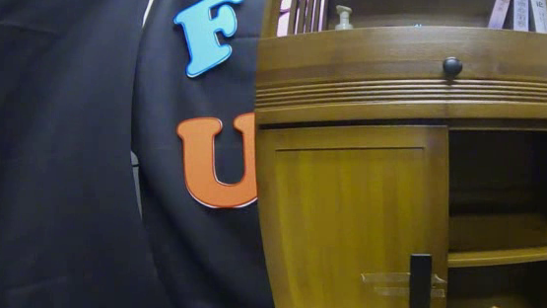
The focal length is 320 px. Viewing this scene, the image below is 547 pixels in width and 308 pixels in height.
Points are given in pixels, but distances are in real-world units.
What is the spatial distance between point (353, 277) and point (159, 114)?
0.816 m

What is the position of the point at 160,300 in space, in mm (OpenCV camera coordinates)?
(-408, 478, 860)

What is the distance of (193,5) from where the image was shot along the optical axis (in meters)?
0.963

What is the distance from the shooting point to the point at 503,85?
1.013 feet

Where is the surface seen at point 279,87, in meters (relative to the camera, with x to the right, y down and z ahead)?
(0.004, -0.102, 0.428)

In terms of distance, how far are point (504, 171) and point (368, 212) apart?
44.7 cm

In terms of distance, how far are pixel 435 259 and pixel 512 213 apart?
0.319m

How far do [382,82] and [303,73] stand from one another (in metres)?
0.109

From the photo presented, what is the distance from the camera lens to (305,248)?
425mm

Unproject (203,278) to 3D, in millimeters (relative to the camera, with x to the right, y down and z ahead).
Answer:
(-265, 438, 960)

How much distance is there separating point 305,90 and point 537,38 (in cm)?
33.3

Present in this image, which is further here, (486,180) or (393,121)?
(486,180)

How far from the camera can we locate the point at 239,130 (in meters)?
0.914

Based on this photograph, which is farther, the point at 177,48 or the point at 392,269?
the point at 177,48

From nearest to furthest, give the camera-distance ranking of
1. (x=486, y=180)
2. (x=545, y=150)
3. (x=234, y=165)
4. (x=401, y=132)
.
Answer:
(x=401, y=132), (x=545, y=150), (x=486, y=180), (x=234, y=165)

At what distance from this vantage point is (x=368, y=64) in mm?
384

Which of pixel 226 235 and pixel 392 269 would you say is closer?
pixel 392 269

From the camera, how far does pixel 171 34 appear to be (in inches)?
38.35

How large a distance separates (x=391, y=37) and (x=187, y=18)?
2.712ft

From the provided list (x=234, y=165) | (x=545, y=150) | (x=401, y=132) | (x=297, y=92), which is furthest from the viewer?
(x=234, y=165)

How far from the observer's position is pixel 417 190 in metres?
0.362

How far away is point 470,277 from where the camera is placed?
61.3 cm

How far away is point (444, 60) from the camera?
334mm
